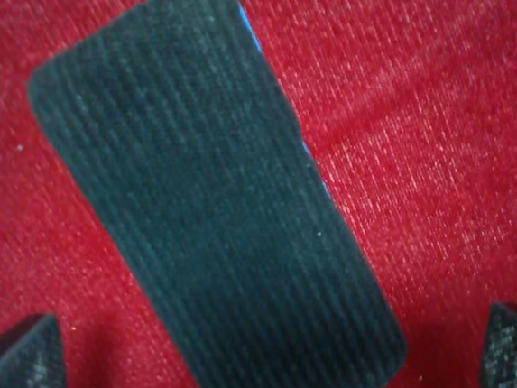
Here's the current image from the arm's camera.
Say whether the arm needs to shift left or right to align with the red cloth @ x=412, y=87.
right
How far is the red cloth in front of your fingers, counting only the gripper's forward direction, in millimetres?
about 49 millimeters
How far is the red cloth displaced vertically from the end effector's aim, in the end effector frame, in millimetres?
up by 48 millimeters
